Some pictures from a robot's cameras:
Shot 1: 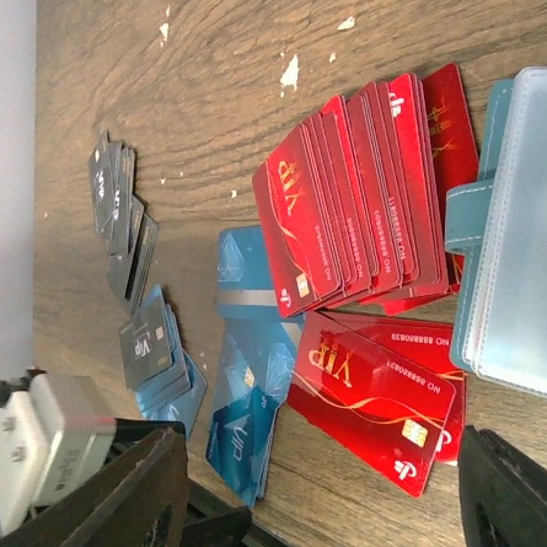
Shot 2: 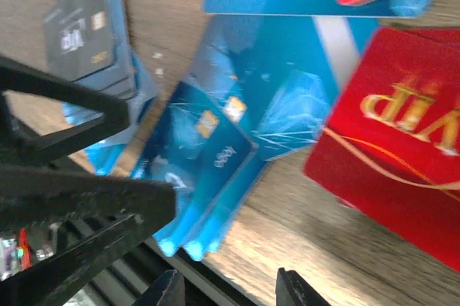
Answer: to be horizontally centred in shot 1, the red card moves left.
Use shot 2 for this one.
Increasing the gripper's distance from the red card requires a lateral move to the left.
